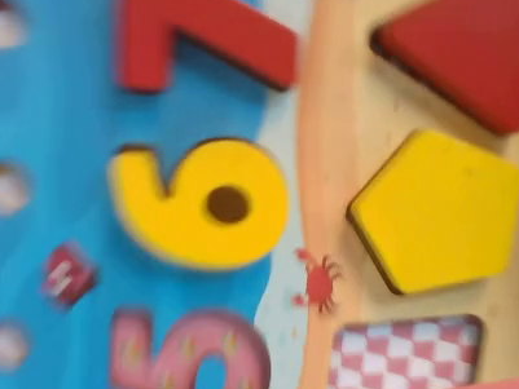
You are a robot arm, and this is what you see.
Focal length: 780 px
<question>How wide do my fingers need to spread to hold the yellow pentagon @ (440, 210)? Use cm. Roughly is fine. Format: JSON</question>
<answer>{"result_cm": 3}</answer>
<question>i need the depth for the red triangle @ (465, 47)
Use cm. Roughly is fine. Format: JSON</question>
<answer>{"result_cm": 16}</answer>
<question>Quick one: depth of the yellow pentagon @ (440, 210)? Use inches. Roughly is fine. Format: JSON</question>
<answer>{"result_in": 7}</answer>
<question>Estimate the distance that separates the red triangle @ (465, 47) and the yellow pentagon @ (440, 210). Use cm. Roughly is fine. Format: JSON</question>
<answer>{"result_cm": 3}</answer>
